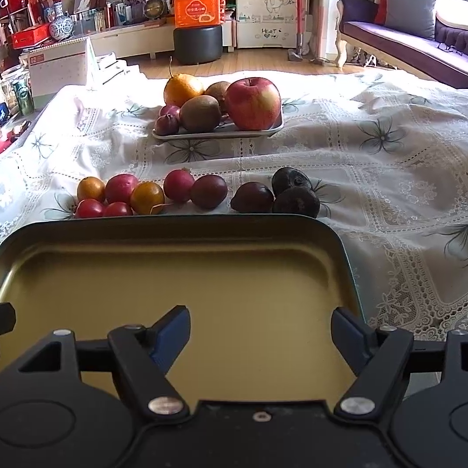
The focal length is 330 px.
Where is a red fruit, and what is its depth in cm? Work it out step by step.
Position in the image: (179, 182)
Opposite edges: (173, 201), (183, 169)
Apparent size = sqrt((183 - 173)^2 + (201 - 169)^2) = 34 px
Actual size: about 3.8 cm
Distance = focal length * actual size / apparent size = 330 * 3.8 / 34 = 36.9 cm
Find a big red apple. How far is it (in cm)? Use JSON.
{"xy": [251, 100], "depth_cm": 39.4}
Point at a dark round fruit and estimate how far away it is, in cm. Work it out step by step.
Position in the image: (295, 200)
Opposite edges: (276, 198), (320, 203)
Apparent size = sqrt((320 - 276)^2 + (203 - 198)^2) = 44 px
Actual size: about 4.2 cm
Distance = focal length * actual size / apparent size = 330 * 4.2 / 44 = 31.5 cm
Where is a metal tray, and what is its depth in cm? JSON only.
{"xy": [261, 284], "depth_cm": 26.0}
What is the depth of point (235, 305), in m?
0.246
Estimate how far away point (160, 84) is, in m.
0.642
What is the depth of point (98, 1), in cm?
243.2
